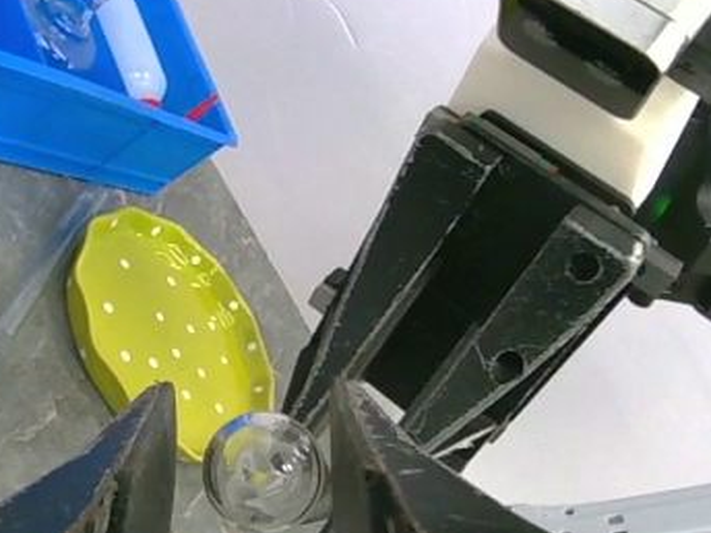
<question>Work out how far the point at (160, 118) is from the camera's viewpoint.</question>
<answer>about 53.6 cm</answer>
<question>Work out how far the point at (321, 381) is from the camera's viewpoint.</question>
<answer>about 22.4 cm</answer>
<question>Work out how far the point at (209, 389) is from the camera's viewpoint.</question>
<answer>about 56.8 cm</answer>
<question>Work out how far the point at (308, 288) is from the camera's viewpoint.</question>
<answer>about 81.9 cm</answer>
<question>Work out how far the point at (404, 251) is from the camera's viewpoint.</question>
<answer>about 22.4 cm</answer>
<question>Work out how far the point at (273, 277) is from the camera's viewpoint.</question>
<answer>about 76.7 cm</answer>
